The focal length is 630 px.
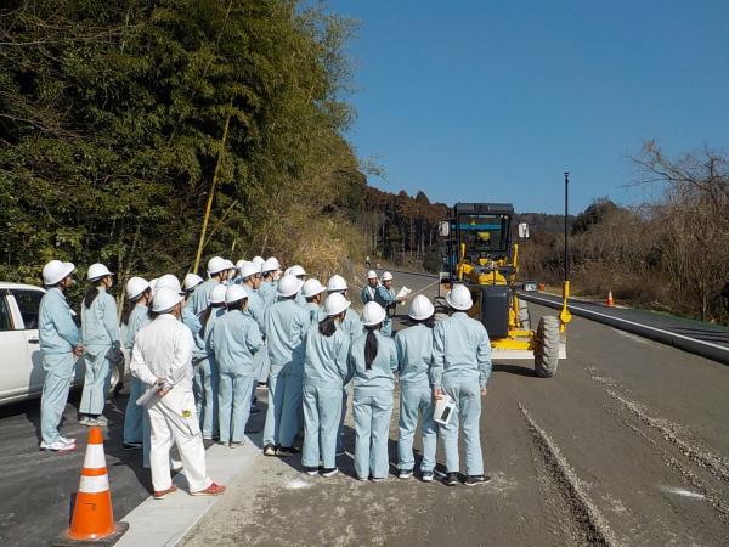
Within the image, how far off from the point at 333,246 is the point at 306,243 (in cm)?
184

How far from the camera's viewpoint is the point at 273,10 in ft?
37.9

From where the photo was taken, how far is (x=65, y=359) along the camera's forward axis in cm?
630

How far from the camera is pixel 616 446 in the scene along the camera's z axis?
20.7 feet

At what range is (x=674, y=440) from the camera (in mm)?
6543

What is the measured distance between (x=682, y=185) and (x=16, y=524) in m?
24.4

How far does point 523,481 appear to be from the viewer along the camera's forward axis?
529 cm

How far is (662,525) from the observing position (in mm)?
4410

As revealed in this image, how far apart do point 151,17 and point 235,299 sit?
6276mm

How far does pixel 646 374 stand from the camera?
10516 millimetres

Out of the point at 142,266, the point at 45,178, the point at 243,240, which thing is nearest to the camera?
the point at 45,178

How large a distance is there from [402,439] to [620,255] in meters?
35.5

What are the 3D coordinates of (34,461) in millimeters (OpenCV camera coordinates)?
(-3113, 1771, 5914)

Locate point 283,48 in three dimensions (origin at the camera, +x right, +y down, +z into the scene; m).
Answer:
(-1.48, -4.13, 11.48)

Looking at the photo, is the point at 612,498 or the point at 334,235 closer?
the point at 612,498

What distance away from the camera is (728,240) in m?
22.0

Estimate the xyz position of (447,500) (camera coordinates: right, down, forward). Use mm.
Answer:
(647, 1763, 4875)

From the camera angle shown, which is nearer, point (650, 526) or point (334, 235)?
point (650, 526)

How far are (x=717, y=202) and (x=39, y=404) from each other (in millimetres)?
22703

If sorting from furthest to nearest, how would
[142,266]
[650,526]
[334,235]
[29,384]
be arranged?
1. [334,235]
2. [142,266]
3. [29,384]
4. [650,526]

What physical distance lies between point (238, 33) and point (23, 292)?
549cm

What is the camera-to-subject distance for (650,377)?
33.8 ft
